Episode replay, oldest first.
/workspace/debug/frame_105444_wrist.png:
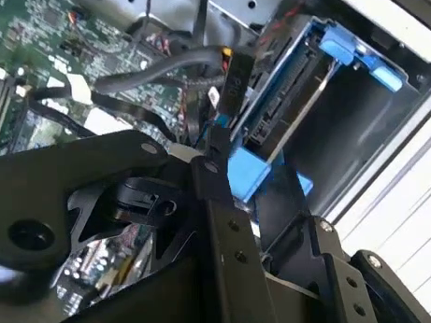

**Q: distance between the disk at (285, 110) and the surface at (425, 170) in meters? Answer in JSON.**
{"value_m": 0.246}

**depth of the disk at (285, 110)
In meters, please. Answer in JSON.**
{"value_m": 0.195}

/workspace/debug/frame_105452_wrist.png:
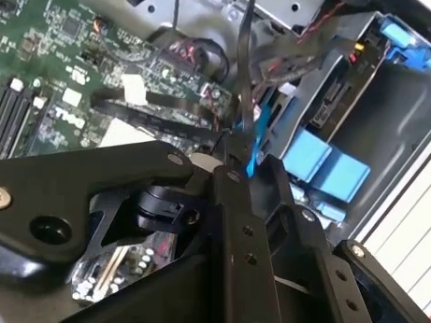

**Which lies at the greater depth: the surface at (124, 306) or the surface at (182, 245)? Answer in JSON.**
{"value": "surface at (182, 245)"}

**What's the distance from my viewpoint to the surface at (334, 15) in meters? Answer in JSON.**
{"value_m": 0.245}

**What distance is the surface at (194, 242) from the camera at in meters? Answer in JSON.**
{"value_m": 0.102}

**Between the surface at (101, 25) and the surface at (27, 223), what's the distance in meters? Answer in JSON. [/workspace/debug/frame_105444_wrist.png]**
{"value_m": 0.287}

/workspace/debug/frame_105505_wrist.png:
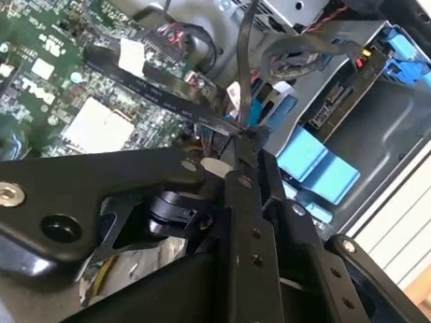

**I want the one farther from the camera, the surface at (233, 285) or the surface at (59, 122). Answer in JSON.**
{"value": "surface at (59, 122)"}

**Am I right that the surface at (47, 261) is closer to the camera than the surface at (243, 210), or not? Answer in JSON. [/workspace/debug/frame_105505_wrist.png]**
{"value": true}

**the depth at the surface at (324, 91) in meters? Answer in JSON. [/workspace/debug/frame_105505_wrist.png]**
{"value_m": 0.219}

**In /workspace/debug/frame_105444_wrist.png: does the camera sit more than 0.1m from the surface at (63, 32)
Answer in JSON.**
{"value": true}

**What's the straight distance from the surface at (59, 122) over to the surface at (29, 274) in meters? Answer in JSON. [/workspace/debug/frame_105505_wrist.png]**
{"value_m": 0.276}

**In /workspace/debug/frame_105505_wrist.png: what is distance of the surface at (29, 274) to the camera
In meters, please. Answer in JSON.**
{"value_m": 0.066}

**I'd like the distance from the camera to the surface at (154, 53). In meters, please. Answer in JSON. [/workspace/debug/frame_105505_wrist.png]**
{"value_m": 0.312}

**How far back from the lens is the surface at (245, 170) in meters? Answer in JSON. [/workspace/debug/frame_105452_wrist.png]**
{"value_m": 0.126}

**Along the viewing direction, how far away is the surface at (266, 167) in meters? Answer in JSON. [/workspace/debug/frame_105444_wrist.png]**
{"value_m": 0.204}

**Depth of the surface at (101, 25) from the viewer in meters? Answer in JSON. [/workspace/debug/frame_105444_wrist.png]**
{"value_m": 0.319}

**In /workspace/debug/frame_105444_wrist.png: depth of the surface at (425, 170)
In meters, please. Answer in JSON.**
{"value_m": 0.363}

